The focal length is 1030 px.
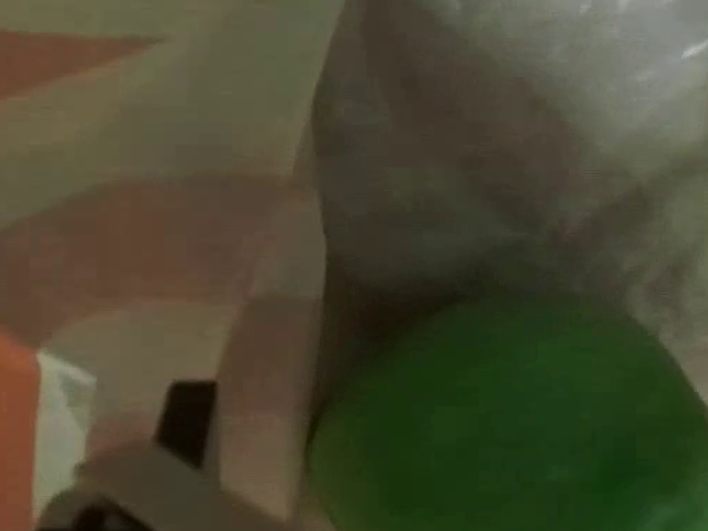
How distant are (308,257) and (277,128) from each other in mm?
25

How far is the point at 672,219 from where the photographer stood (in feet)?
0.702

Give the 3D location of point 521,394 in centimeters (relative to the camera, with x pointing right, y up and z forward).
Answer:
(2.8, -2.1, 17.3)

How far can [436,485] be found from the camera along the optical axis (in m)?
0.173

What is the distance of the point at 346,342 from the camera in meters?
0.203

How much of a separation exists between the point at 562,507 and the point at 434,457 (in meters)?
0.022

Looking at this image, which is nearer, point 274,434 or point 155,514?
point 155,514

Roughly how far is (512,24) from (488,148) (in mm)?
24

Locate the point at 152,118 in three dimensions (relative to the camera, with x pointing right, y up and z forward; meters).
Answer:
(-0.035, 0.025, 0.176)

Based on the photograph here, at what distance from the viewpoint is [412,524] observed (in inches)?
6.83

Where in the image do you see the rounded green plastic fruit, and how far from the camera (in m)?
(524, 486), 0.169 m

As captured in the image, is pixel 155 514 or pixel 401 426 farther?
pixel 401 426

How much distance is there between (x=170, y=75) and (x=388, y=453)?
0.245 feet

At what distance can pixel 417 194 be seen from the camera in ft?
0.649

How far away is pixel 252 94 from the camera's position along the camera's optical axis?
0.180 m

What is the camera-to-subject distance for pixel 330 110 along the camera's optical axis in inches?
7.32

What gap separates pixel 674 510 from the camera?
0.170 metres
